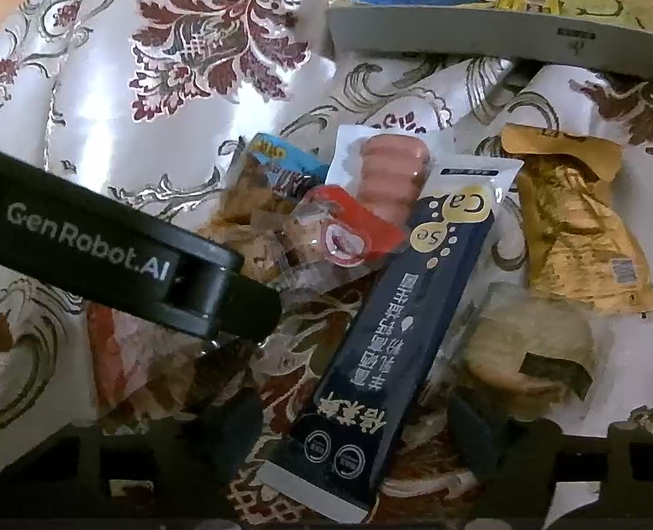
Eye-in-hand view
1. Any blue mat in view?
No.
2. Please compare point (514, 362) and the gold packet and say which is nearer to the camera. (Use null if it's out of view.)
Point (514, 362) is nearer the lens.
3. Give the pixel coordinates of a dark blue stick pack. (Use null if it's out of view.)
(385, 318)
